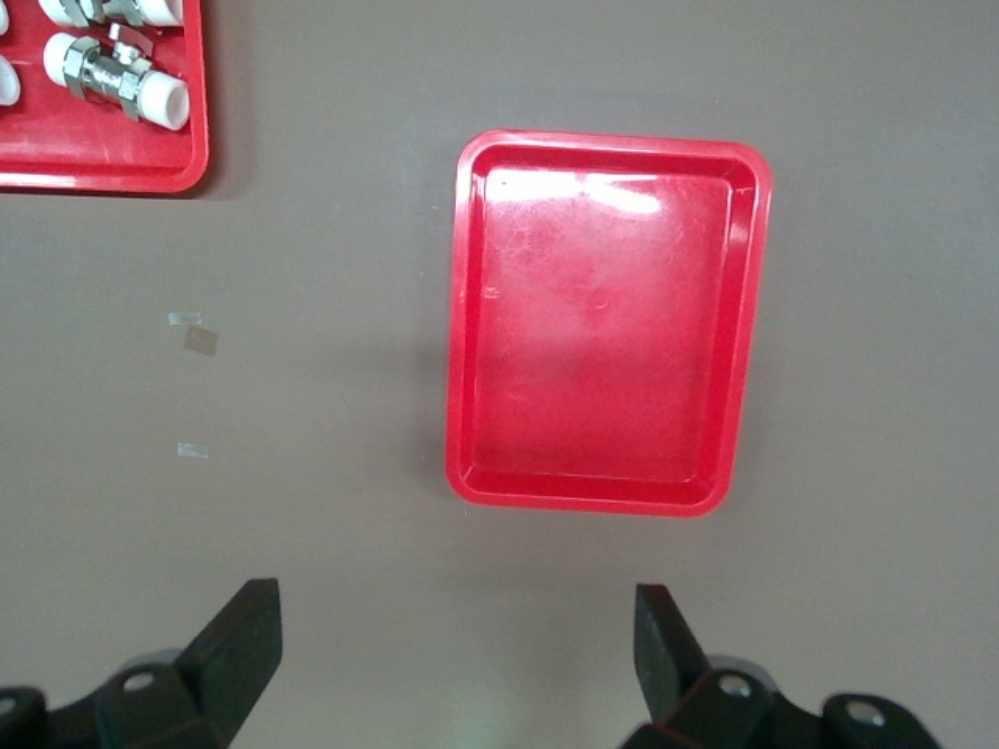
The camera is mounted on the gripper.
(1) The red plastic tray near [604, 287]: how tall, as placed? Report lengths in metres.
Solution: It stands 0.031 m high.
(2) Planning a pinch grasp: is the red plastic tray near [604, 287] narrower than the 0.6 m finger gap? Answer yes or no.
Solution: yes
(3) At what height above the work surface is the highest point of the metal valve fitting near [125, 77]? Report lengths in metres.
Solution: Its top is 0.049 m up.
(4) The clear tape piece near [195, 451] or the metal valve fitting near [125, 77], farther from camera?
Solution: The clear tape piece, I'd say.
